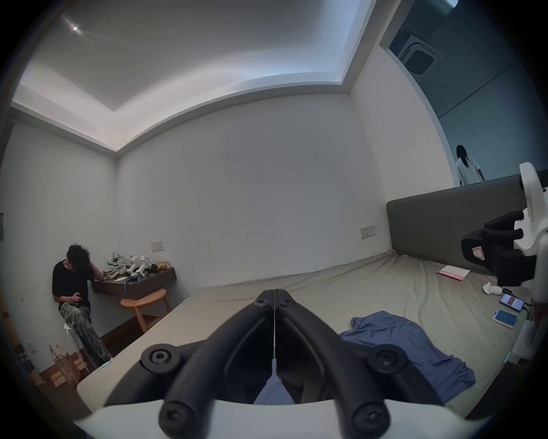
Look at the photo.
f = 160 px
Input: Estimate how far from the lens the surface at 306,277 is.
Output: 1.30 m
Input: how far away is the surface at 329,241 from the camera in this shot
Output: 1.42 m
Input: The surface at 306,277 and the surface at 225,107: distance?
Output: 1.91 m
Input: How much distance separates the camera from the surface at 279,240?
Output: 1.43 m
Input: Depth reading at the surface at 320,250?
Output: 1.42 m
Input: For this image, is the camera closer to the surface at 140,298 or not, when compared with the surface at 225,107?
Output: Yes
